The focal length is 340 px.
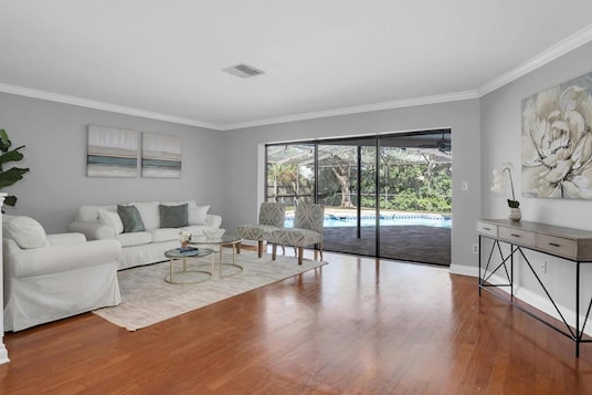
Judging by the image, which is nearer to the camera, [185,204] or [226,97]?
[226,97]

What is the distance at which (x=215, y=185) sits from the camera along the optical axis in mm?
7521

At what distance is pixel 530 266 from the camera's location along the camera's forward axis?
3.46 meters

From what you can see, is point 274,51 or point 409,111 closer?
point 274,51

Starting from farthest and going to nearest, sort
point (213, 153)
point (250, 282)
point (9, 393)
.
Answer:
point (213, 153), point (250, 282), point (9, 393)

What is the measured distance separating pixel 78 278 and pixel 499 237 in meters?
4.07

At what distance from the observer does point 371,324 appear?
3.06m

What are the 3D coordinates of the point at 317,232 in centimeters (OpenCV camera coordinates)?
(36, 57, 562)

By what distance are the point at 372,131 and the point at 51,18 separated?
4305mm

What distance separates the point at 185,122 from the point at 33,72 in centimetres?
290

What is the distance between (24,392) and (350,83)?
4177mm

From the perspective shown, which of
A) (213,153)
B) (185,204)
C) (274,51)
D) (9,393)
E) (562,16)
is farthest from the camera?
(213,153)

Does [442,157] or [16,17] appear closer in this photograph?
[16,17]

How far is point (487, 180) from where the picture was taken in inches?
177

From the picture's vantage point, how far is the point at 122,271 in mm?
4850

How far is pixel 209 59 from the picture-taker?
3599 mm

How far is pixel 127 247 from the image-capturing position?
198 inches

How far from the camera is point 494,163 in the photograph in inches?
170

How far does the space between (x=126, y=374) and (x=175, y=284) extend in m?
1.98

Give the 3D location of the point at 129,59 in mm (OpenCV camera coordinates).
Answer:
(-1738, -1450, 3624)

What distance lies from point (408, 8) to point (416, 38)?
564mm

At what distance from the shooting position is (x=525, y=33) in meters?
2.91

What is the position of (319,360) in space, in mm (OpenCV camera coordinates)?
(170, 1137, 2451)
